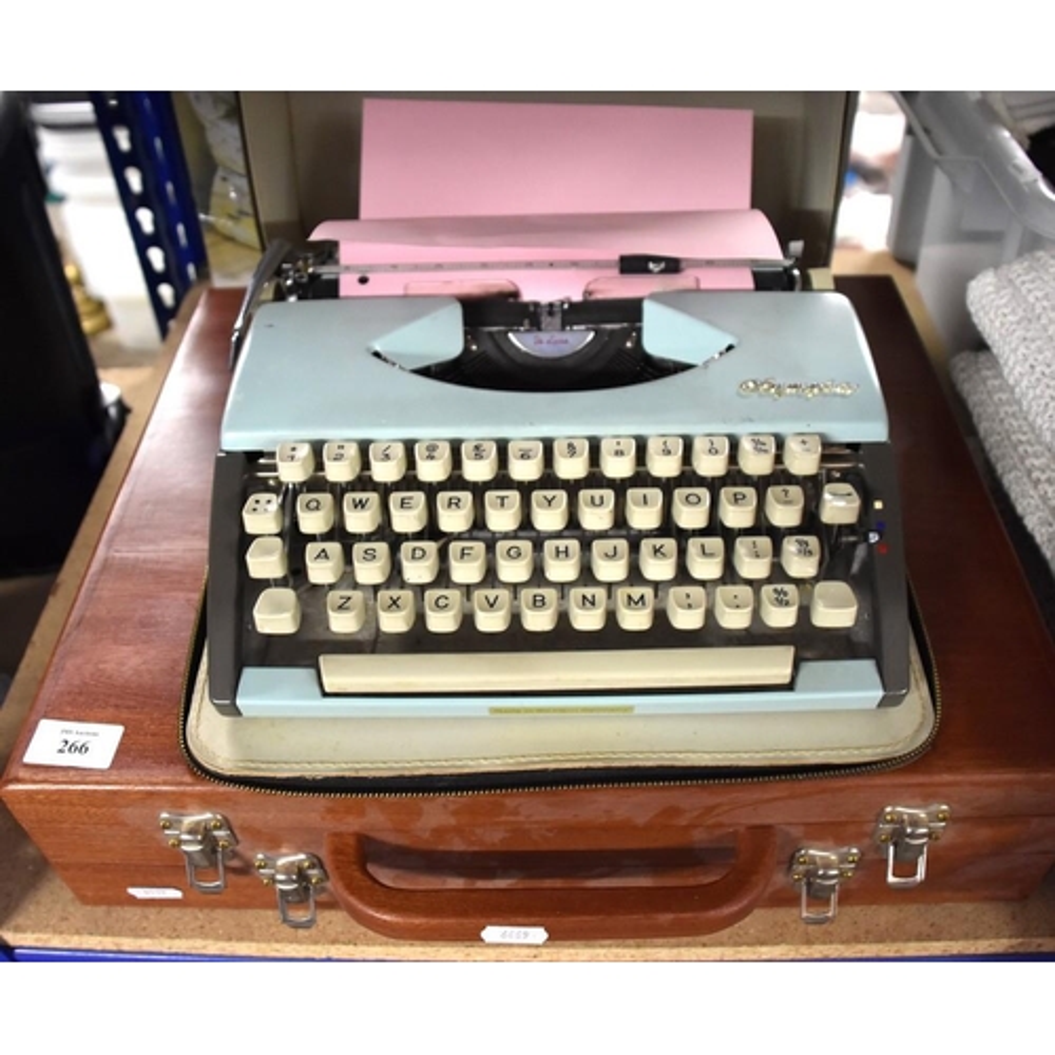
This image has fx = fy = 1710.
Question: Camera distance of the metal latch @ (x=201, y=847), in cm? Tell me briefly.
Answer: The z-distance from the camera to the metal latch @ (x=201, y=847) is 70.7 cm.

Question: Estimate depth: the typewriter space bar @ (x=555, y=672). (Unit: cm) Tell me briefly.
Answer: From where the picture was taken, the typewriter space bar @ (x=555, y=672) is about 67.9 cm away.

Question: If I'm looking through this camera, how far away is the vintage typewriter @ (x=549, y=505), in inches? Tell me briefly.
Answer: The vintage typewriter @ (x=549, y=505) appears at a camera distance of 26.8 in.

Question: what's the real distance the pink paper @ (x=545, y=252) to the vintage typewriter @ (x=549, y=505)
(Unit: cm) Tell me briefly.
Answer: Going straight from the pink paper @ (x=545, y=252) to the vintage typewriter @ (x=549, y=505) covers 13.8 cm.

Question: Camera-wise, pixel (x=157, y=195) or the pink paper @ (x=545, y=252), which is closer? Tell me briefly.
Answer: Between pixel (x=157, y=195) and the pink paper @ (x=545, y=252), the lens is nearest to the pink paper @ (x=545, y=252).

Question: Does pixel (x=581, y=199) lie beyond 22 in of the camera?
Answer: yes

